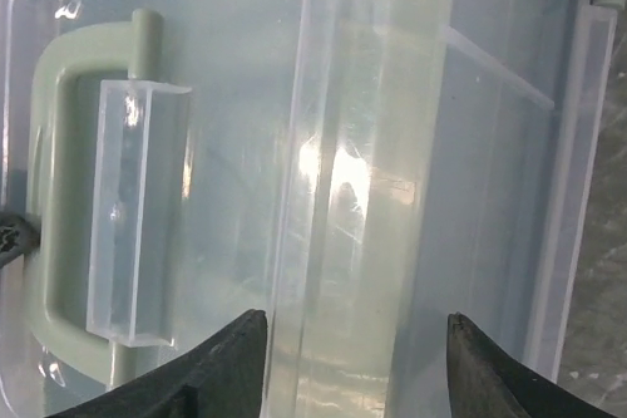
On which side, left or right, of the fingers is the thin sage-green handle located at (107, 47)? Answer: Left
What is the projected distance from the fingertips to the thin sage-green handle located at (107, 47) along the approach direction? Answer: 3.3 in
